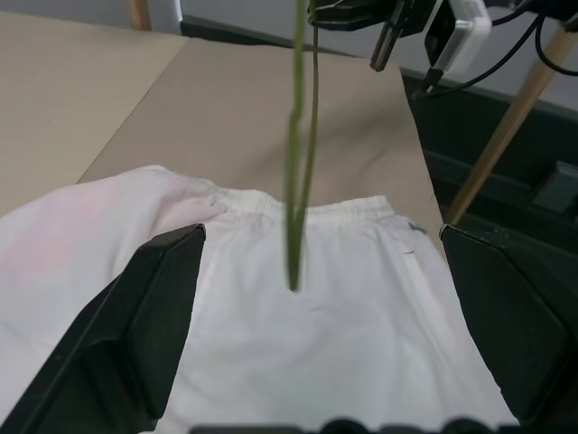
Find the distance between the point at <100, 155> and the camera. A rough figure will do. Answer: Depth: 39cm.
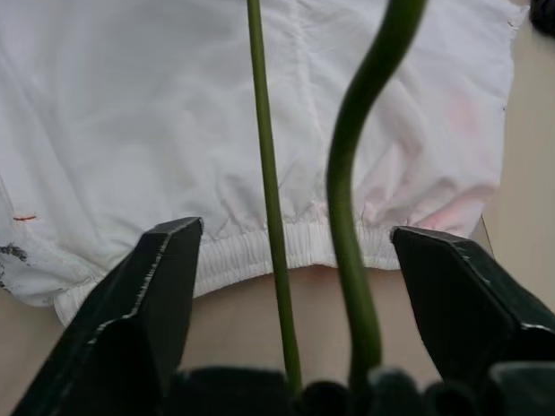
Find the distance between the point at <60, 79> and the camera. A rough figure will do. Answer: Depth: 20cm.
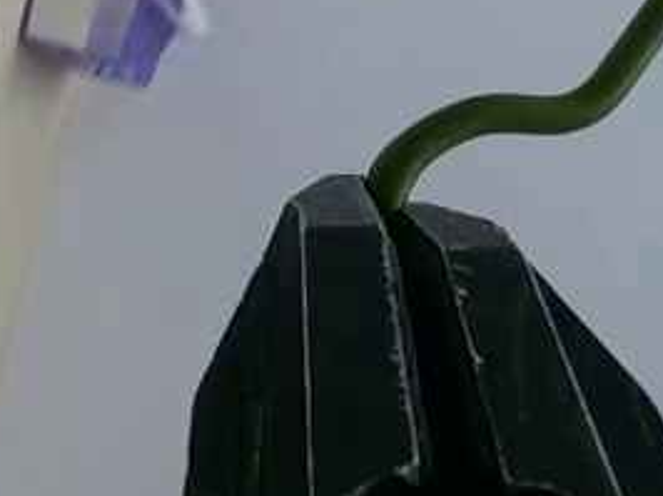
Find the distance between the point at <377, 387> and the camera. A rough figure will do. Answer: Depth: 6cm.
